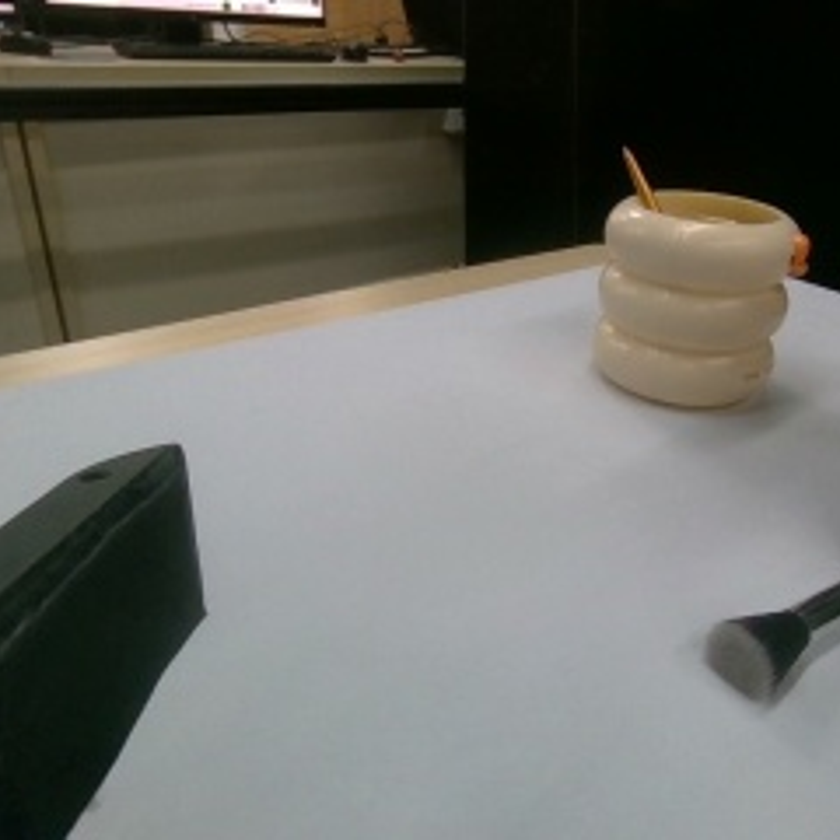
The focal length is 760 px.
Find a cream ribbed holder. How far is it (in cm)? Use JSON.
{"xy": [698, 253], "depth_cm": 36.8}
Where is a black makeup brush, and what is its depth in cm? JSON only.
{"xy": [757, 642], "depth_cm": 23.3}
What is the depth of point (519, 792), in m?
0.203
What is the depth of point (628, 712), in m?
0.229
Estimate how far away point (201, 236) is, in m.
1.539
